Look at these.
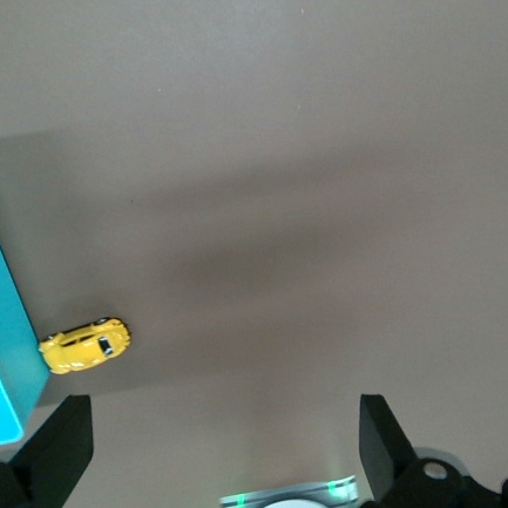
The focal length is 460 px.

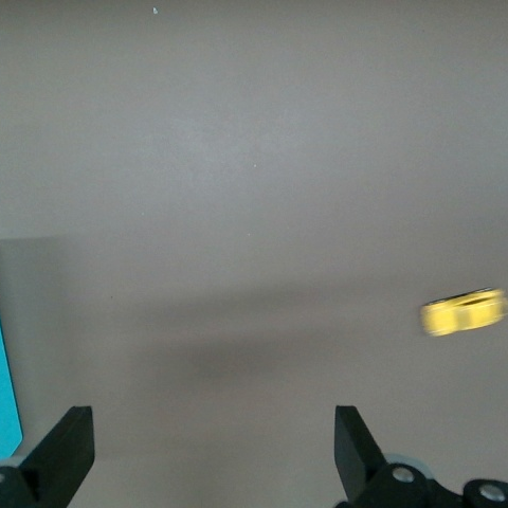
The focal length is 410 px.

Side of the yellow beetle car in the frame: right.
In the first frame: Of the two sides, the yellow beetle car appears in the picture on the left.
